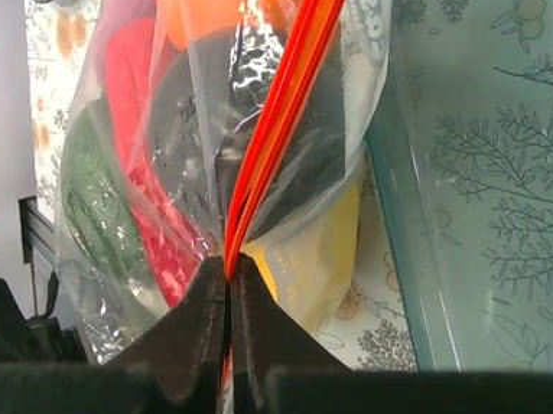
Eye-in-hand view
### Less than 5 inches between the lens and the spot at pixel (400, 114)? Return a boolean.
False

### From where this photo was taken, how far away is the spot at pixel (194, 296), in inches? Tell me briefly.
About 4.4 inches.

### Camera-to-spot at pixel (516, 260) range, in inches? Tell me briefly.
I'd estimate 9.3 inches.

### Work out how far the spot at pixel (366, 282) is from the camera's viewpoint. Measure in inches. Tell me briefly.
The spot at pixel (366, 282) sits about 11.9 inches away.

### Range to the spot at pixel (136, 397), in inches? Tell me briefly.
Around 1.4 inches.

### Give the 3D distance separating the spot at pixel (136, 397) and the spot at pixel (400, 114). Measure in inches. Tell me briefly.
About 9.7 inches.

### Work out how far the spot at pixel (42, 41) is from the camera's viewpoint. Measure in inches. Tell me briefly.
I'd say 23.6 inches.

### How far is the spot at pixel (516, 260) from the spot at pixel (42, 41), in inches? Tell me briefly.
It comes to 21.4 inches.

